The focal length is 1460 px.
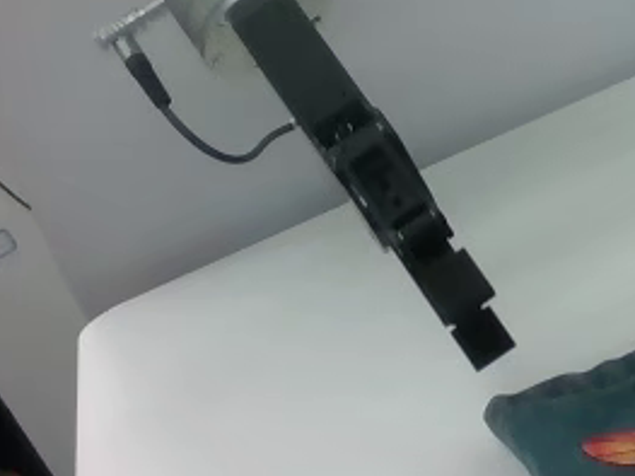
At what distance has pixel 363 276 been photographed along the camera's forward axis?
770 mm

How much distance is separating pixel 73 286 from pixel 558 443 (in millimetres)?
439

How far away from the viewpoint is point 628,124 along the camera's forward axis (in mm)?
821

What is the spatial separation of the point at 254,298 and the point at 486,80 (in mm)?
204

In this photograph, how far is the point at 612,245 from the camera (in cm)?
67.3

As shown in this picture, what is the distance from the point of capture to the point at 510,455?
1.766 feet

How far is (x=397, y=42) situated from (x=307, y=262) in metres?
0.147

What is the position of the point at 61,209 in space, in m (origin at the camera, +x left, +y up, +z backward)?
(0.149, 0.018, -0.875)

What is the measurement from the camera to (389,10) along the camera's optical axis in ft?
2.824

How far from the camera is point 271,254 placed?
0.867 m

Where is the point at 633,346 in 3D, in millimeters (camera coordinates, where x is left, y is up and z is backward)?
(-125, -43, -574)

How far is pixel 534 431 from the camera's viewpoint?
0.532 metres

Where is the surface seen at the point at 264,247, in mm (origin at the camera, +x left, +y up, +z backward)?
(32, -6, -883)

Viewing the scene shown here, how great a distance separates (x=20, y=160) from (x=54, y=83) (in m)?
0.050

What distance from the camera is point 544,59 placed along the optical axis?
886mm

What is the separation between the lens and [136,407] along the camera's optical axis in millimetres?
732

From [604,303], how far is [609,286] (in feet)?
0.051

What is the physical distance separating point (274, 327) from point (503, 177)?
16.4cm
